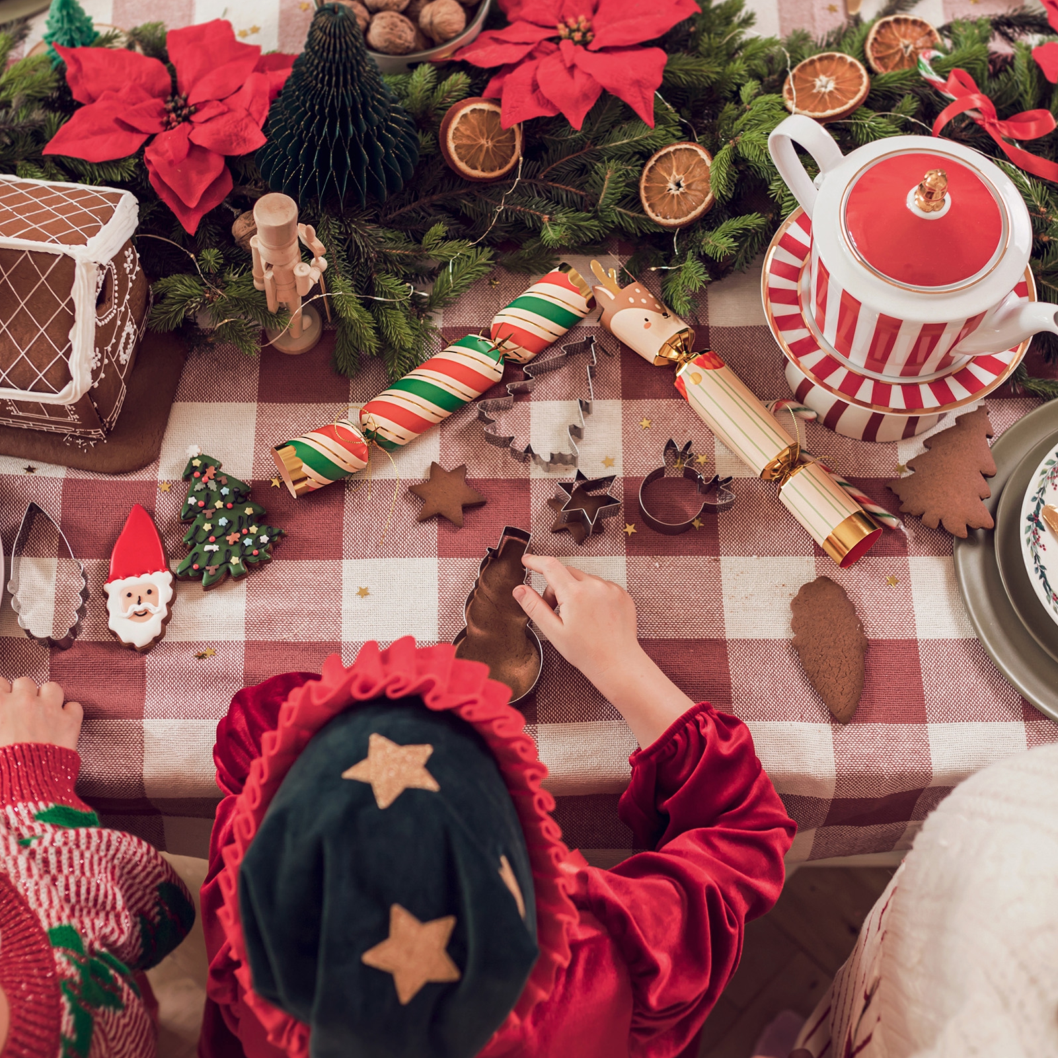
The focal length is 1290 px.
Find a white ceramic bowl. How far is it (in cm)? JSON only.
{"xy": [417, 56], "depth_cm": 94.2}
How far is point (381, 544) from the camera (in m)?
0.902
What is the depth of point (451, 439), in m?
0.924
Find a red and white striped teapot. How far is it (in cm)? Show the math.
Location: (912, 254)
Edges: (772, 130), (1018, 341)
Apparent span = √((1018 − 772)² + (341 − 130)²) = 324 px
Actual span ≈ 19.6 cm
Distance from the camera = focal length × actual span / apparent span = 1290 × 19.6 / 324 = 78.0 cm
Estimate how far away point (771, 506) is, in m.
0.902
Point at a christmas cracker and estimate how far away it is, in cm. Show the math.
Location: (438, 385)
Edges: (285, 483), (586, 287)
Apparent span = √((586 − 285)² + (483 − 287)²) = 359 px
Actual span ≈ 25.3 cm
Distance from the camera = focal length × actual span / apparent span = 1290 × 25.3 / 359 = 90.9 cm
